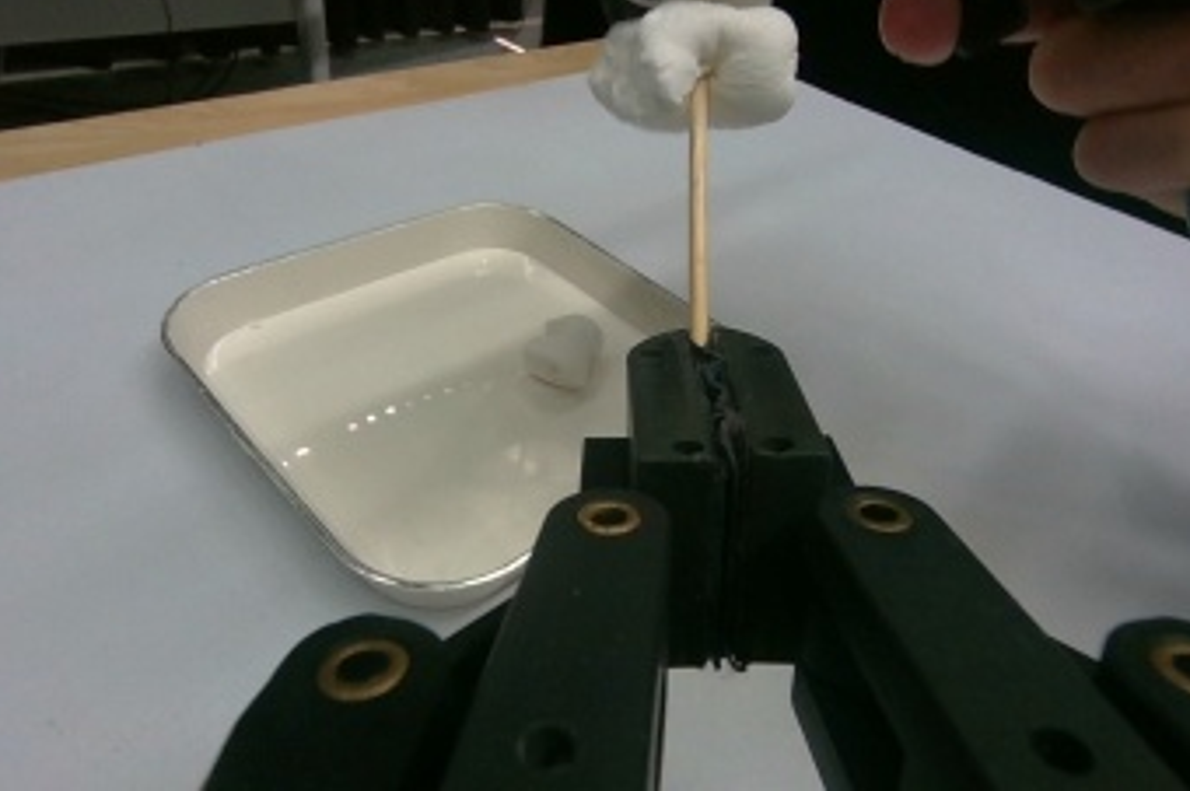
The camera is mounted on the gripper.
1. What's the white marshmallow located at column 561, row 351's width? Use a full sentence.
The white marshmallow located at column 561, row 351 is roughly 2.6 cm across.
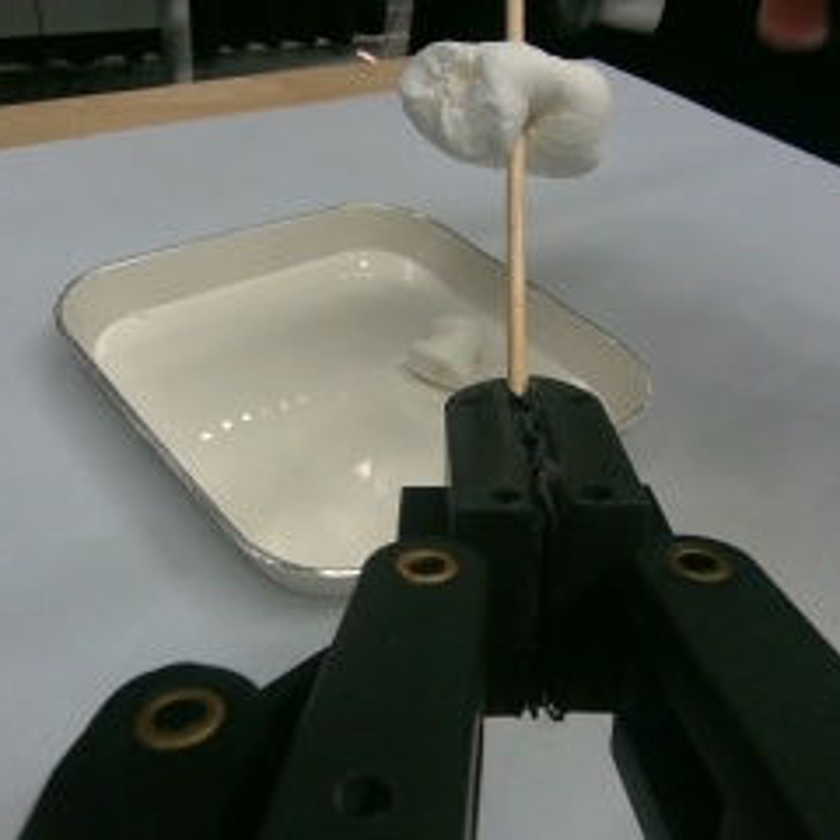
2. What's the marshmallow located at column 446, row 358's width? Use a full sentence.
The marshmallow located at column 446, row 358 is roughly 2.8 cm across.
